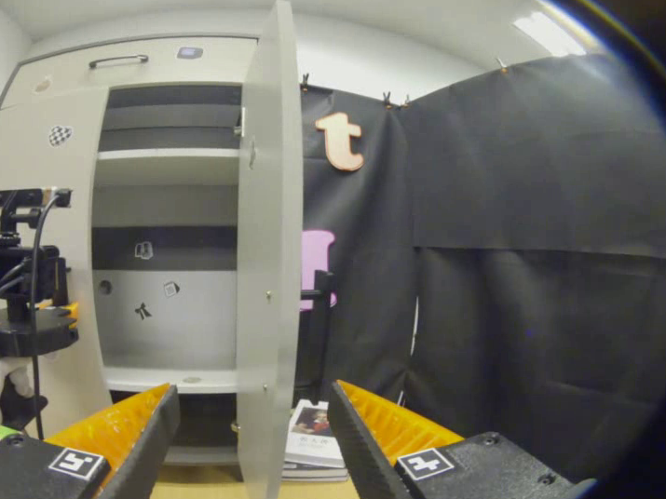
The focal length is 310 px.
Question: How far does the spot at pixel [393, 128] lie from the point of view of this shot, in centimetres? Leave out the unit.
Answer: 55.2

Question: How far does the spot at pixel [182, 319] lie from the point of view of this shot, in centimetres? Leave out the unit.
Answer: 38.2

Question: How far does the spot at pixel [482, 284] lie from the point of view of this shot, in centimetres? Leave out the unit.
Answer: 46.7

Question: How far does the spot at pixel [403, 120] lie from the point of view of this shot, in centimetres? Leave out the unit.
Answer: 55.9

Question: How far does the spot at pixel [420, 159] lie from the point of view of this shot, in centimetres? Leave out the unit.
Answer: 54.2

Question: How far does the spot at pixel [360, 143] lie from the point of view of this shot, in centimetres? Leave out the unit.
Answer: 51.6

